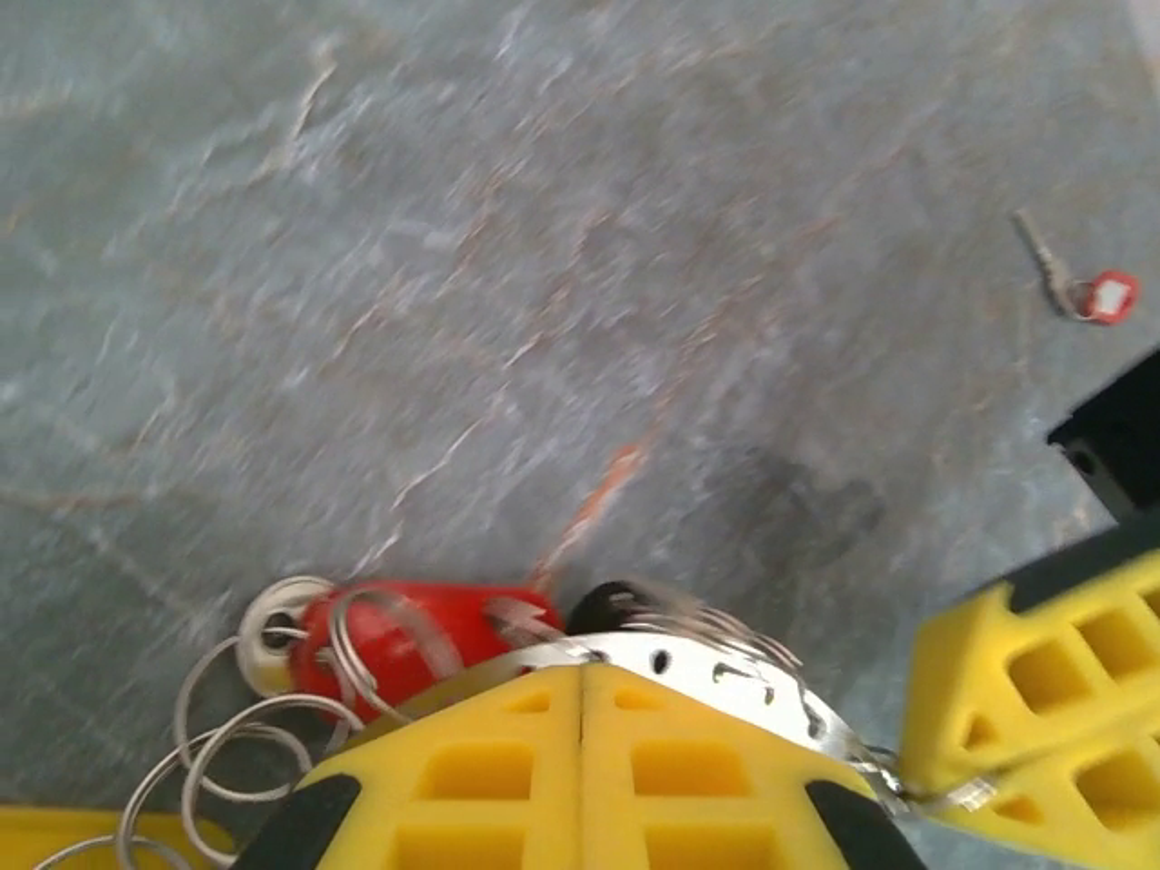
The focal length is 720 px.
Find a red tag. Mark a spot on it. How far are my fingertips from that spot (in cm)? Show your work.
Where the fingertips would meet: pixel (580, 700), depth ≈ 9.4 cm
Red tag: pixel (1110, 299), depth ≈ 31.7 cm
Forward = object depth − fingertip depth = 31.7 − 9.4 = 22.3 cm
Right of the fingertips ≈ 24.1 cm
Down from the fingertips ≈ -9.6 cm
Distance = √(forward² + right² + down²) = √(22.3² + 24.1² + (-9.6)²) = 34.2 cm
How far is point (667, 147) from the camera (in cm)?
17.6
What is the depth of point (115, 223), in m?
0.104
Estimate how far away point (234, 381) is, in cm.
11.0
